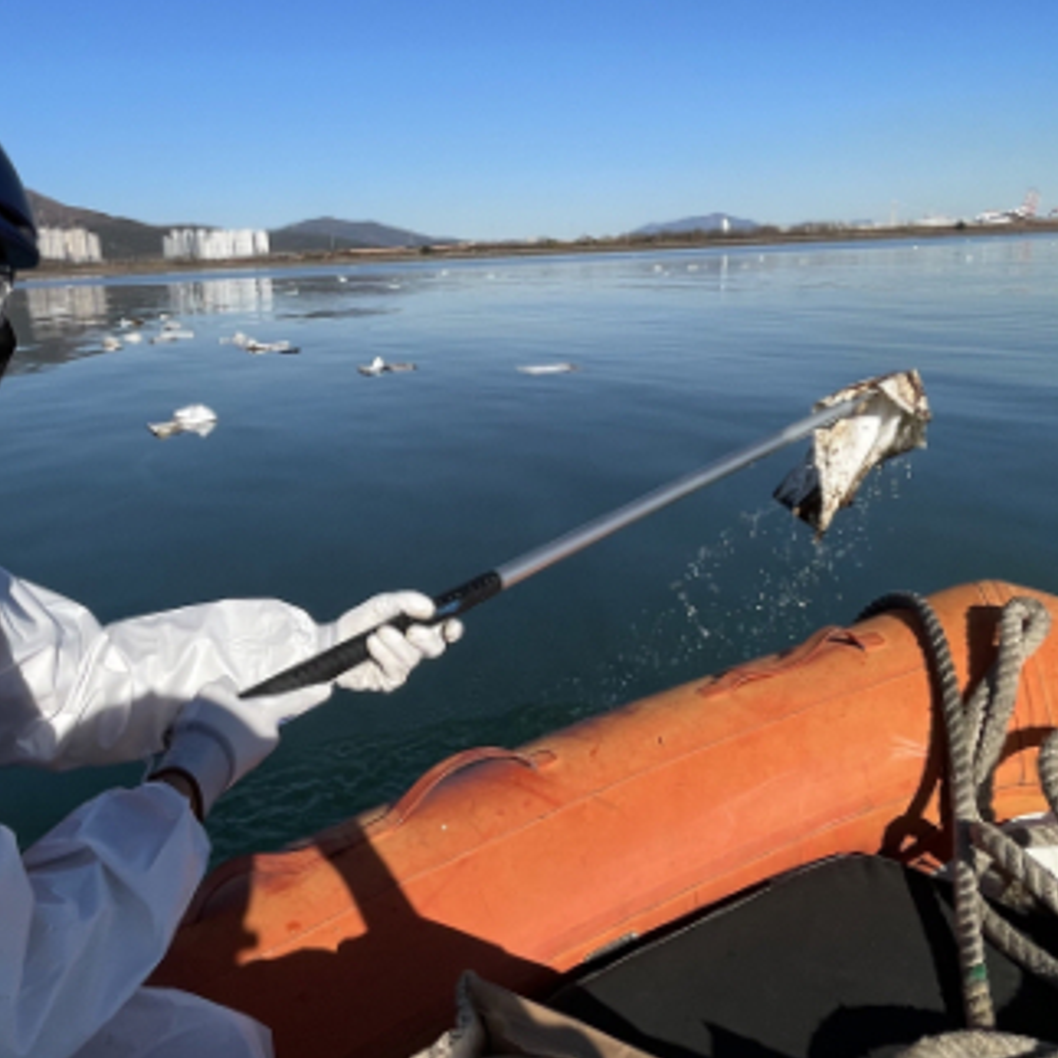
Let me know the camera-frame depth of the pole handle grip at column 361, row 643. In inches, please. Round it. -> ~31in
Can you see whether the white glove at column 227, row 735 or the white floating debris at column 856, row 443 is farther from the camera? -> The white floating debris
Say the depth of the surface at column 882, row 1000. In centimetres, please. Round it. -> ~68cm
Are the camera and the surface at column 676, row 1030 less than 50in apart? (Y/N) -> Y
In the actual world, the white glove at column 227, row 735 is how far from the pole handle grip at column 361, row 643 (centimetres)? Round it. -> ~11cm
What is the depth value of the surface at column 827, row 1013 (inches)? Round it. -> ~26in
